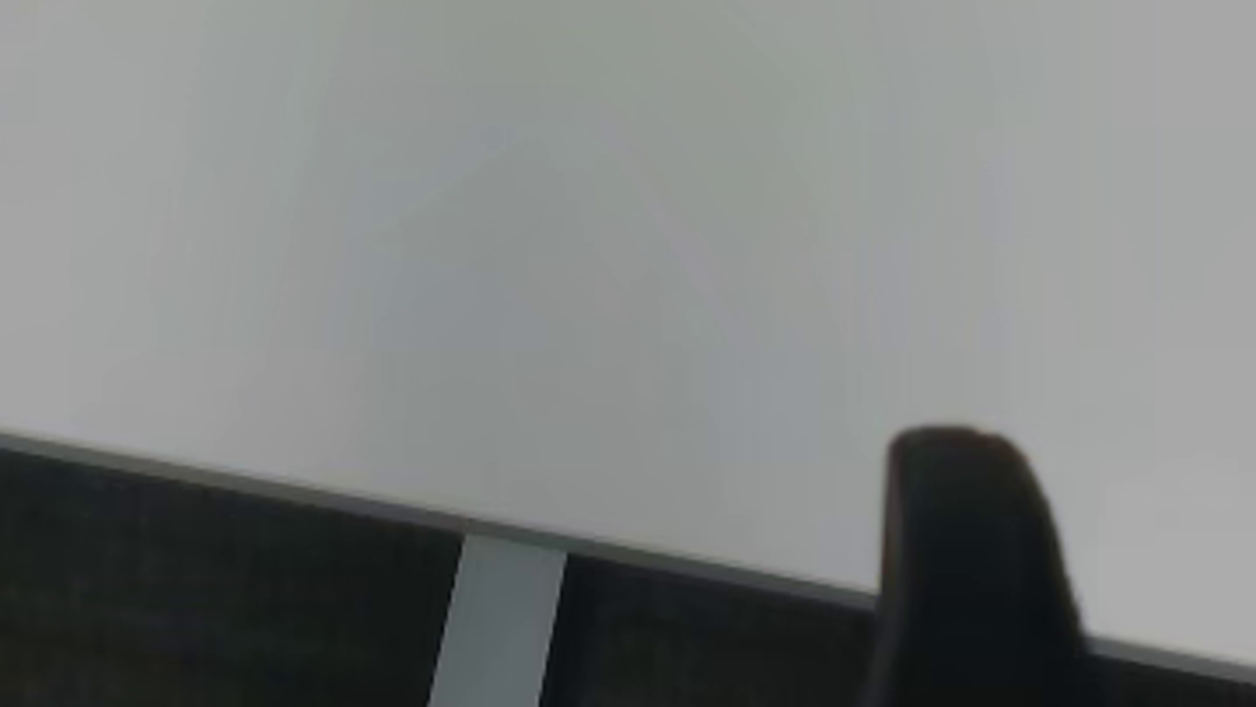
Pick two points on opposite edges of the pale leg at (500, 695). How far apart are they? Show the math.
Real size ≈ 7.0 cm
Edge pixels: (434, 683), (540, 703)
Size in the image = sqrt((540 - 434)^2 + (703 - 683)^2) = 108 px
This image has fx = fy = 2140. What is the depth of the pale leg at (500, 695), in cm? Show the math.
Distance = focal length * real size / size in the image = 2140 * 7.0 / 108 = 138.7 cm
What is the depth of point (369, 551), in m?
1.430
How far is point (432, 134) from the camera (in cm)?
51.3
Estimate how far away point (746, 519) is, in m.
0.474
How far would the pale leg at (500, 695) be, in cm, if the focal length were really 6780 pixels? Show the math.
Distance = focal length * real size / size in the image = 6780 * 7.0 / 108 = 439.4 cm
